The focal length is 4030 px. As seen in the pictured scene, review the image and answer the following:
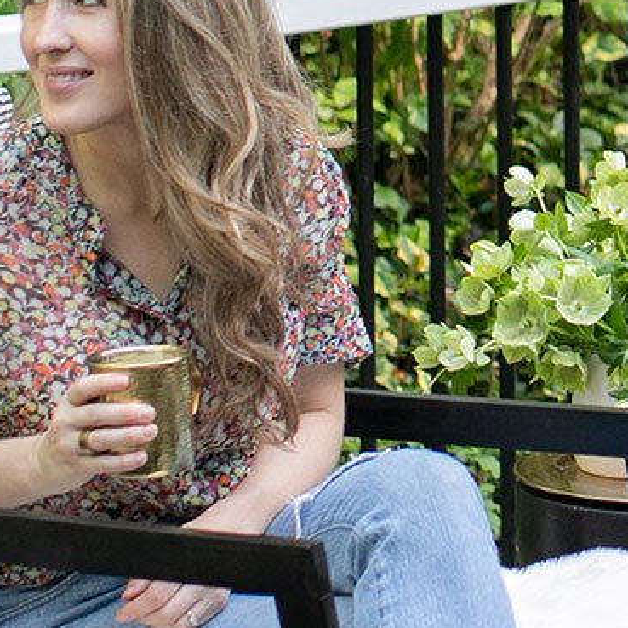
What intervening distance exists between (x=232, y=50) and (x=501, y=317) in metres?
0.70

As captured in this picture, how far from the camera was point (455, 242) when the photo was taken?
8.37 metres

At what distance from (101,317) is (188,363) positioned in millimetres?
459

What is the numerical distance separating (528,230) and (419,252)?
323cm

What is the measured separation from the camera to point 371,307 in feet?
17.7

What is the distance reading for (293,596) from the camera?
316 cm

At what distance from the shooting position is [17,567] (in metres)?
3.88

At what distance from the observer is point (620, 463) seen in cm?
447

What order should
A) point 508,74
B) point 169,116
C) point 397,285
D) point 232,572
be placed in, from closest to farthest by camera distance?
1. point 232,572
2. point 169,116
3. point 508,74
4. point 397,285

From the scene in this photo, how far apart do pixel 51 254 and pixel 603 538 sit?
80cm

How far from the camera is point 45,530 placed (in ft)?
10.9

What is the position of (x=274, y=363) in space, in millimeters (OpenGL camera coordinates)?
(-38, -48, -3950)

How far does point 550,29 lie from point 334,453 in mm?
4299

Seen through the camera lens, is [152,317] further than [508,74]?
No

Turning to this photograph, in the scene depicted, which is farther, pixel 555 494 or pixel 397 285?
pixel 397 285

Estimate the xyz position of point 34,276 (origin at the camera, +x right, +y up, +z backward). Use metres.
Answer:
(-0.27, 0.04, -3.84)

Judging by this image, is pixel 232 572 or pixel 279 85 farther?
pixel 279 85

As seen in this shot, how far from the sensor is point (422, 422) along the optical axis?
424 centimetres

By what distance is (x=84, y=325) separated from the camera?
3.84 m

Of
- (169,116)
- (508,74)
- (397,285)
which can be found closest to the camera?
(169,116)

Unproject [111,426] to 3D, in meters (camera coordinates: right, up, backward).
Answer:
(-0.17, -0.09, -3.38)

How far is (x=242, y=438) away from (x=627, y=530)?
1.65 ft

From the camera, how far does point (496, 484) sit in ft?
24.4
